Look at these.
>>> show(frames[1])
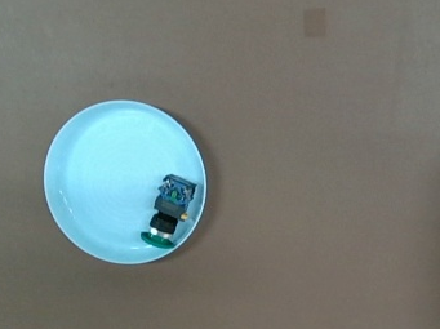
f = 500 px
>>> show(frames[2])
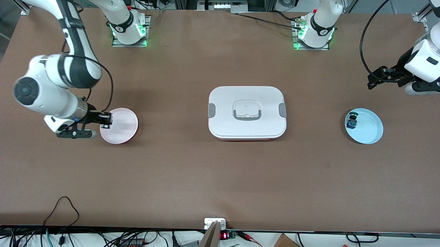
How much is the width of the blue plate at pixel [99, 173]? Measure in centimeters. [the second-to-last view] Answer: 18.5 cm.
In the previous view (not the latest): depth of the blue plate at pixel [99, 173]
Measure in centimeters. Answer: 57.4 cm.
